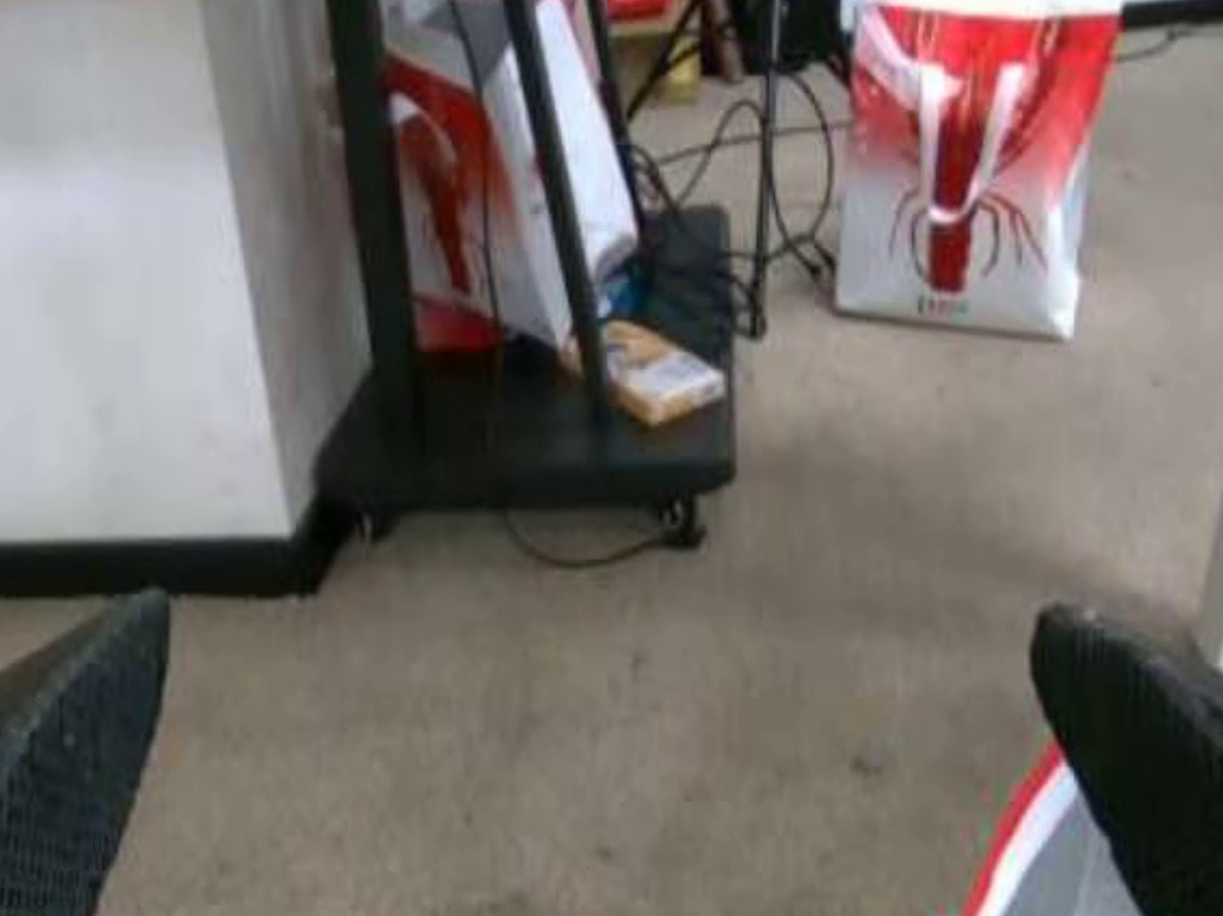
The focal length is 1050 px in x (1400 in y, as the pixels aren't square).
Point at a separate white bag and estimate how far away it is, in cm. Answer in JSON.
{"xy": [982, 158], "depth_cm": 120.8}
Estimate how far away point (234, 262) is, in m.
0.903
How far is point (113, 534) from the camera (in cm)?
103.6
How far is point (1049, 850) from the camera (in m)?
0.317
